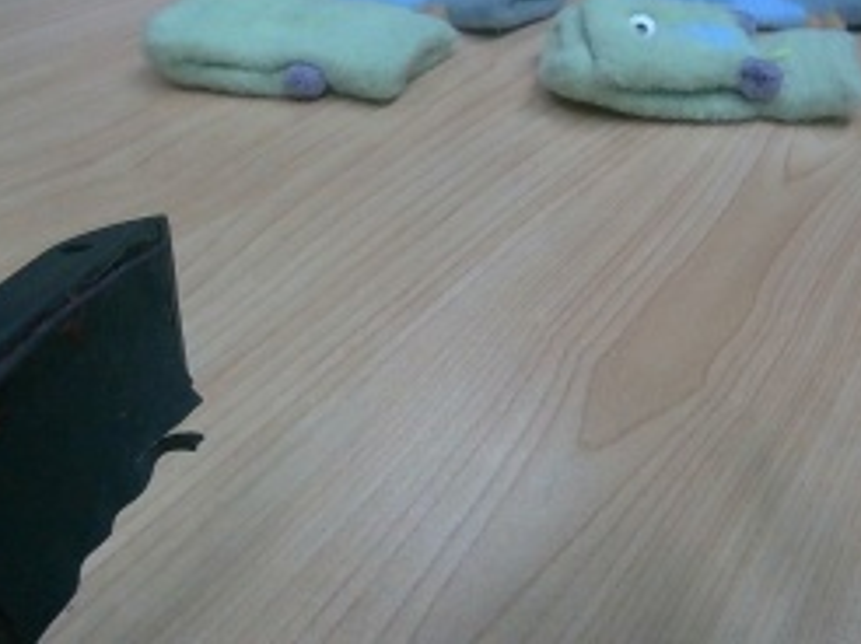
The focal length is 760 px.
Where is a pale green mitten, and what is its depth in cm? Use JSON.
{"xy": [250, 40], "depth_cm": 29.2}
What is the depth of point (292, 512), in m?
0.147
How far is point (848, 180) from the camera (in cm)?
24.1
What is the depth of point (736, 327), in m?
0.187
